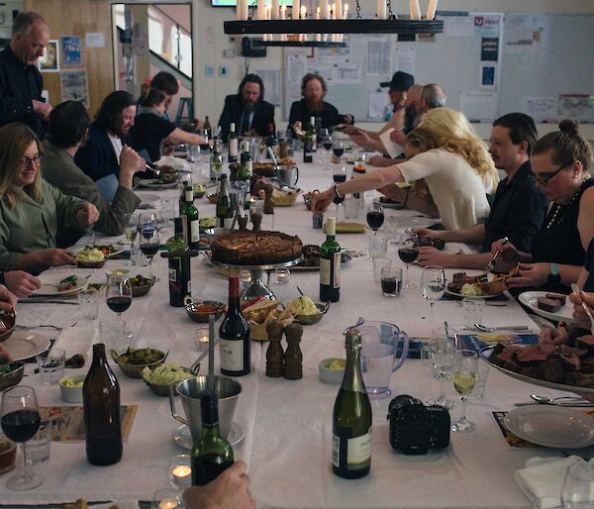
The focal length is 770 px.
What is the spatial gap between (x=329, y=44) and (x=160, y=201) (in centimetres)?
201

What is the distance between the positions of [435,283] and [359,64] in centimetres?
602

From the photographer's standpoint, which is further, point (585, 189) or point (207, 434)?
point (585, 189)

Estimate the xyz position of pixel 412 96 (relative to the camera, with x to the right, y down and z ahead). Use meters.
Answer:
(0.97, -1.32, 6.46)

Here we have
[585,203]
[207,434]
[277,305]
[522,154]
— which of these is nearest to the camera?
[207,434]

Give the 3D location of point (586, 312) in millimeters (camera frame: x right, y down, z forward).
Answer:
(768, 154, 2041)

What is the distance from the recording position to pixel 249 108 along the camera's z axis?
710 centimetres

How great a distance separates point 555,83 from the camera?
787 centimetres

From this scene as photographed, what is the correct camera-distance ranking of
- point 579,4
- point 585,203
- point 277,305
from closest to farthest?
point 277,305
point 585,203
point 579,4

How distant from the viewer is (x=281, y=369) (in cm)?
191

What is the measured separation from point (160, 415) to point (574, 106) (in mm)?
7229

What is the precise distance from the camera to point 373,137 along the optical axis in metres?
6.91

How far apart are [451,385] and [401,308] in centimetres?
65

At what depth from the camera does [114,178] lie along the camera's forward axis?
15.0ft

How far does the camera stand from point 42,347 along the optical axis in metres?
2.04

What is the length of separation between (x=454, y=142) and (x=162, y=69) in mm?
6682

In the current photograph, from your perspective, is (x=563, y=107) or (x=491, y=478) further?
(x=563, y=107)

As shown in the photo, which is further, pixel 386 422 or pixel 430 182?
pixel 430 182

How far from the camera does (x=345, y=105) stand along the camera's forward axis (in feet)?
26.5

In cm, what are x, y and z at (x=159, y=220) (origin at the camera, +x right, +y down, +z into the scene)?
(-63, -16, 353)

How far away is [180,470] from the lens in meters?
1.42

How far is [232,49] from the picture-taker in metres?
7.87

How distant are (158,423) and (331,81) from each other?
679cm
